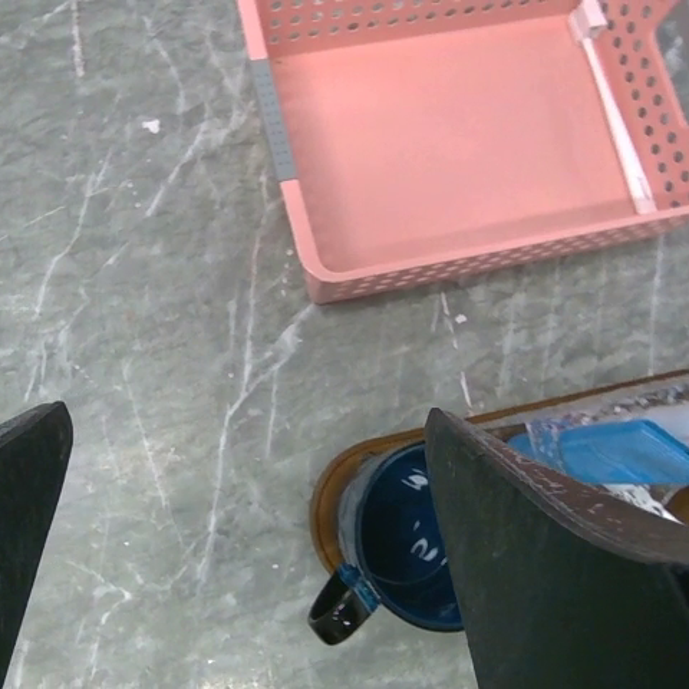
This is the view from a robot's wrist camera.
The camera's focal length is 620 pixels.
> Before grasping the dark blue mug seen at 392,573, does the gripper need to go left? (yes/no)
no
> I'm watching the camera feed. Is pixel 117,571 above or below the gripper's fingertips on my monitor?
below
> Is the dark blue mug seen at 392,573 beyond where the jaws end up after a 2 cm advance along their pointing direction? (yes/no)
yes
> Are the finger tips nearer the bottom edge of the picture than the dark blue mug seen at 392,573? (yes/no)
no
